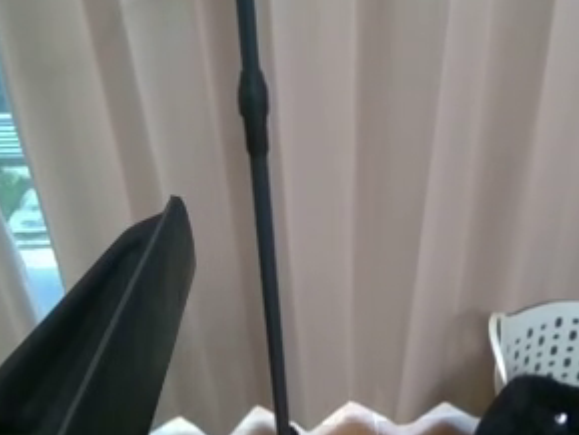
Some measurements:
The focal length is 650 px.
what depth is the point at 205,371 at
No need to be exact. 1.21 m
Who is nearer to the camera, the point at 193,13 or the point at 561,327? the point at 193,13
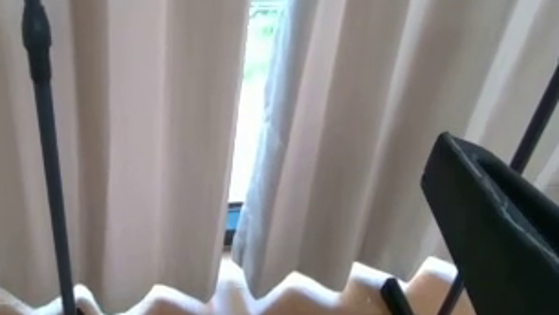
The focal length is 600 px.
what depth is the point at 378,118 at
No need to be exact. 1.15 m
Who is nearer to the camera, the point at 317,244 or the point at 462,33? the point at 462,33
